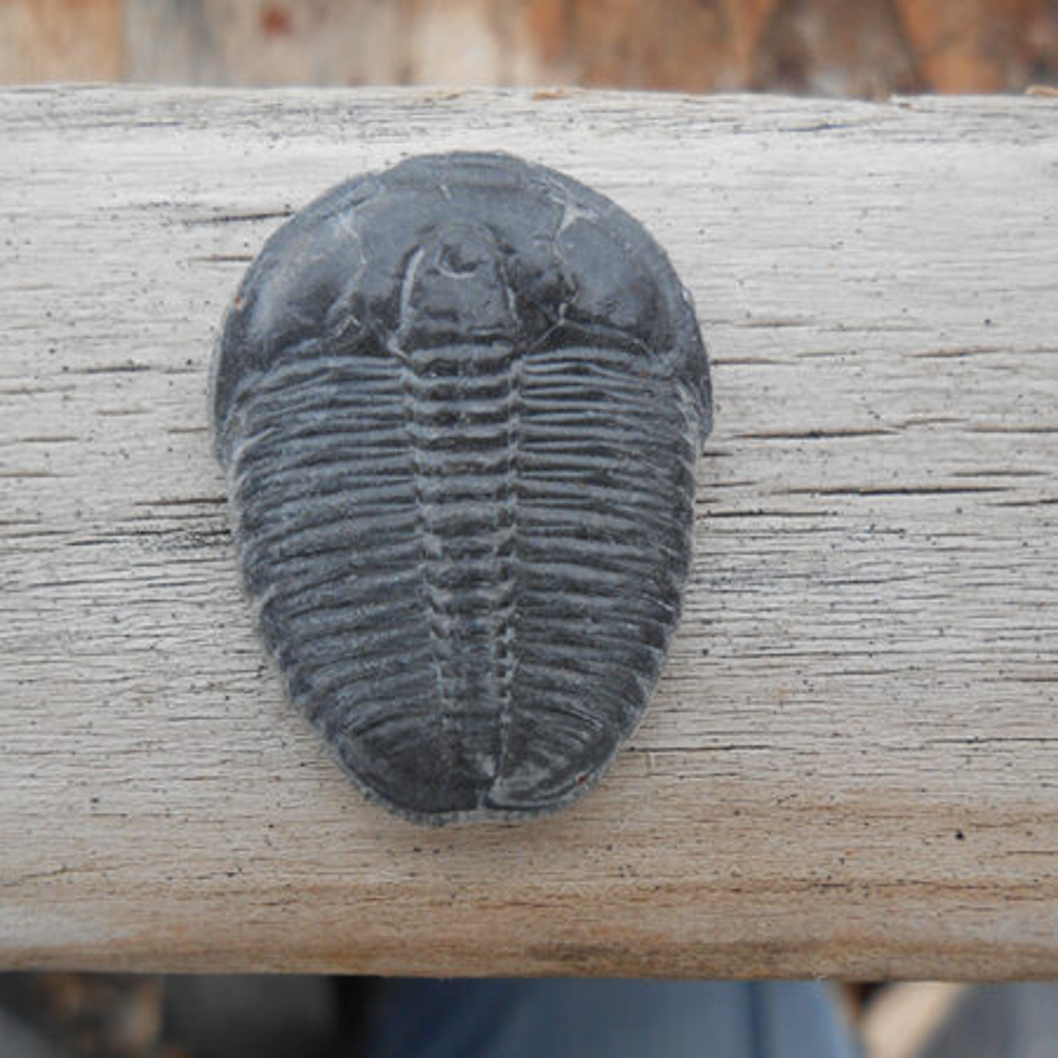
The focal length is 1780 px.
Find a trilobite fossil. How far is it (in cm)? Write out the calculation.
Pixel: (461, 478)
Endpoints: (447, 158), (480, 817)
Span in pixels = √((480 − 447)² + (817 − 158)²) = 660 px
True span ≈ 2.7 cm
Distance from the camera = focal length × true span / span in pixels = 1780 × 2.7 / 660 = 7.3 cm
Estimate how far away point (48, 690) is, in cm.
8.0
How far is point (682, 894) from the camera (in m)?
0.080
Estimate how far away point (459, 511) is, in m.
0.072
